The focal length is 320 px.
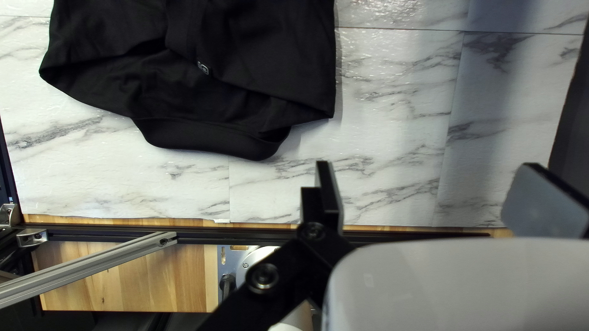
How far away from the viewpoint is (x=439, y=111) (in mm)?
445

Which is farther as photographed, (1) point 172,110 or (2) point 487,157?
(2) point 487,157

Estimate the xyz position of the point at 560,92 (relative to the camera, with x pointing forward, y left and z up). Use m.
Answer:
(0.441, -0.372, 0.101)

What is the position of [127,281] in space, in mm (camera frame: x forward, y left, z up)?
(516, 255, -184)

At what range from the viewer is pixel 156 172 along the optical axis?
0.459m

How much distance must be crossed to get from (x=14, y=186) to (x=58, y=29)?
0.237 metres

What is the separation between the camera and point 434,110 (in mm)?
445

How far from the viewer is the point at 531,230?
132mm

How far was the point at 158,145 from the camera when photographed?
42.6 centimetres

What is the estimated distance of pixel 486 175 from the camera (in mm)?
472

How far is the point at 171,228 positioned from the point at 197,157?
0.118 metres

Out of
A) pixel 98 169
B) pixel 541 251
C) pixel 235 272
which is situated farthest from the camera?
pixel 235 272

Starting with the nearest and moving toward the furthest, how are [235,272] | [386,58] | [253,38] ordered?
[253,38] → [386,58] → [235,272]

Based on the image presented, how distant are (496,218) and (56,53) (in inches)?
25.18

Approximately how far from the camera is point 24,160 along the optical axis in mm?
450

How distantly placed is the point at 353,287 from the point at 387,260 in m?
0.011

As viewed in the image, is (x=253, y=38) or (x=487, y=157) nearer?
(x=253, y=38)

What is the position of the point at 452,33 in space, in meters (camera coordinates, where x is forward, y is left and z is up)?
(0.418, -0.212, 0.172)

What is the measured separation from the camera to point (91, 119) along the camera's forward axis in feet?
1.433

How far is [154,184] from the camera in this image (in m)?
0.464

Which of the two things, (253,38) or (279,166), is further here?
(279,166)

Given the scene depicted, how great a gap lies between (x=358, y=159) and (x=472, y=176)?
0.171 metres

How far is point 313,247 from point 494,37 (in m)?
0.457
